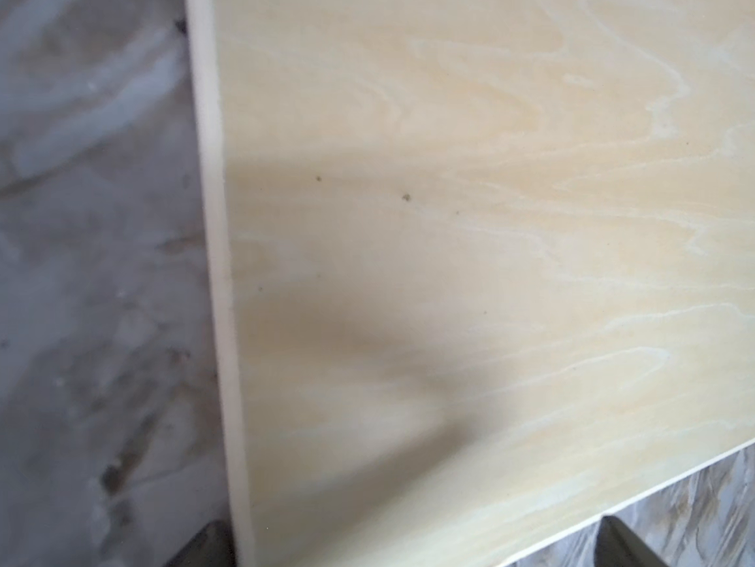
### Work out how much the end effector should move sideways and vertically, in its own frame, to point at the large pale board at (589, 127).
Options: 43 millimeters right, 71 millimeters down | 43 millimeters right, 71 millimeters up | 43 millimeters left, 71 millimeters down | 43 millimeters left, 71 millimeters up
43 millimeters right, 71 millimeters up

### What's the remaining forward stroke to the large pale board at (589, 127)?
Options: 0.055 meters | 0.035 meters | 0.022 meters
0.055 meters

